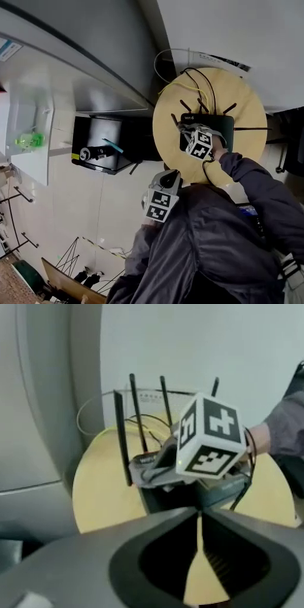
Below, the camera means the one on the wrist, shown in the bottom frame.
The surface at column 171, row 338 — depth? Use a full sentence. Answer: The z-distance from the camera to the surface at column 171, row 338 is 43.9 centimetres.
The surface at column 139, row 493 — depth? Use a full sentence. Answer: The z-distance from the camera to the surface at column 139, row 493 is 31.9 centimetres.
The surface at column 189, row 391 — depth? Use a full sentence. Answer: The z-distance from the camera to the surface at column 189, row 391 is 58.1 centimetres.
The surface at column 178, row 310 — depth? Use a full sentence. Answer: The z-distance from the camera to the surface at column 178, row 310 is 37.2 centimetres.
